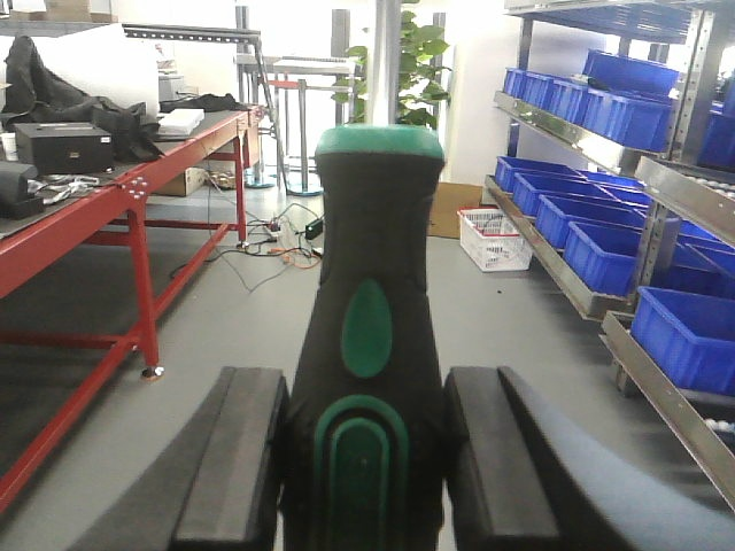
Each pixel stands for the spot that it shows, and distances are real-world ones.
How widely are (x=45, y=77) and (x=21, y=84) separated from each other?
119 millimetres

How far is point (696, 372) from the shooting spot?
1539mm

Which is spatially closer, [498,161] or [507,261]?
[507,261]

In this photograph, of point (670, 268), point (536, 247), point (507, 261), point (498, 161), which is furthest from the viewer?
point (498, 161)

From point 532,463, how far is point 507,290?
2.90 metres

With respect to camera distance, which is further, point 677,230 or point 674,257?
point 674,257

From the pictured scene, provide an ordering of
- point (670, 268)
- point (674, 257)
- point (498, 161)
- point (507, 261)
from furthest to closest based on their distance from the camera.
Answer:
point (498, 161) → point (507, 261) → point (674, 257) → point (670, 268)

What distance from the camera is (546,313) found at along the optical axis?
2.69 m

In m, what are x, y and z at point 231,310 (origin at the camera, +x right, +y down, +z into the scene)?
(-0.613, 0.244, 2.592)

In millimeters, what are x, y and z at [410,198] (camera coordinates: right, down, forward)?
(8, -11, 105)

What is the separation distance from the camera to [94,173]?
5.922ft

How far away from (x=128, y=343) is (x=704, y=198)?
184.3 centimetres

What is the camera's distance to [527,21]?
3347 millimetres

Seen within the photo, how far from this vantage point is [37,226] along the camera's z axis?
1.38 meters

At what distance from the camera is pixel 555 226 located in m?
2.50

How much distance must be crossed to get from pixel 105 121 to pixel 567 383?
1.91 meters

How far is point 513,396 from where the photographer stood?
9.7 centimetres

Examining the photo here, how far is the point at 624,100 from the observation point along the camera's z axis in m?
1.88

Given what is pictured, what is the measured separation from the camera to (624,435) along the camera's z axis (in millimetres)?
1903

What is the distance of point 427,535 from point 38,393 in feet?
7.46

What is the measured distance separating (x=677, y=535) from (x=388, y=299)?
0.06m

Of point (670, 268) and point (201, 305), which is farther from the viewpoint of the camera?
point (201, 305)

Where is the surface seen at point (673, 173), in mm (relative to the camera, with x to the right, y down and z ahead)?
(830, -225, 1551)
